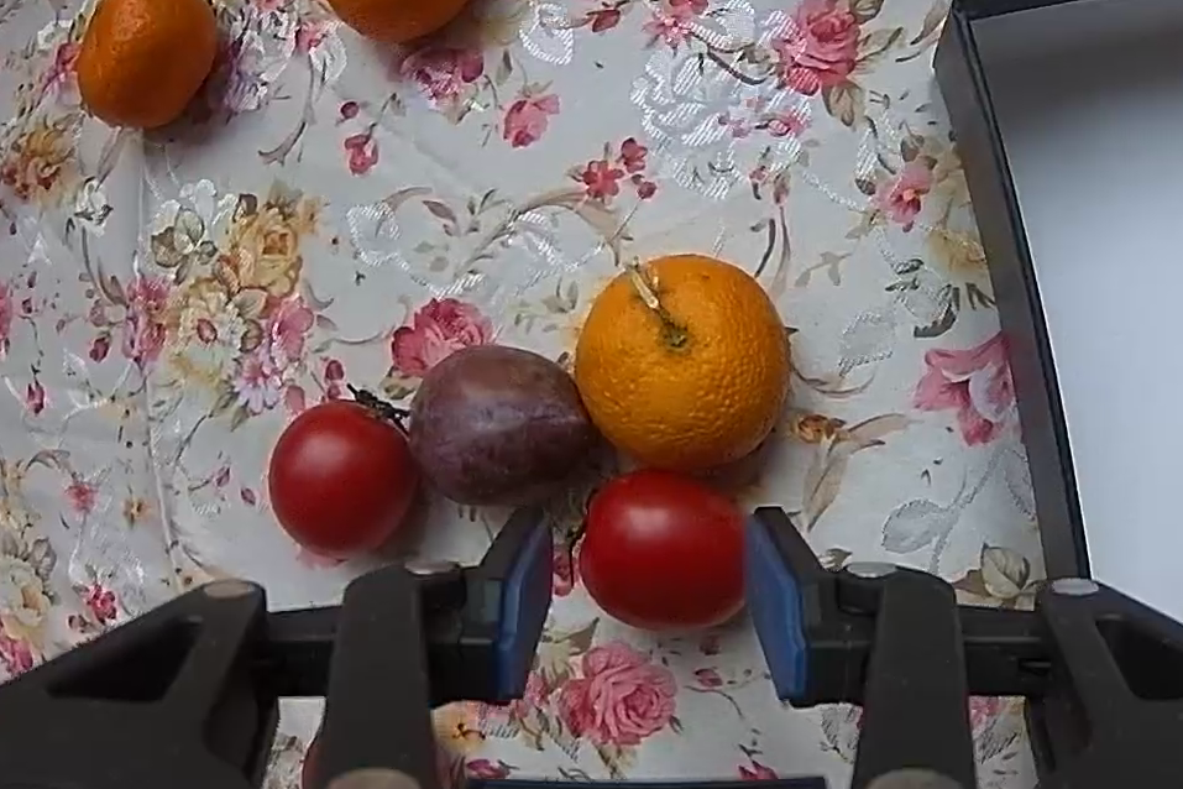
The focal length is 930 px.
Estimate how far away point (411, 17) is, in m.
0.205
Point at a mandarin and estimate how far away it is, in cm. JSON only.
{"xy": [684, 349], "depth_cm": 16.9}
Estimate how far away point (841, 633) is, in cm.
9.2
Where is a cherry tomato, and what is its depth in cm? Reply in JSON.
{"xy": [663, 539], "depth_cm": 17.4}
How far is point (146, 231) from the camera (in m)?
0.228
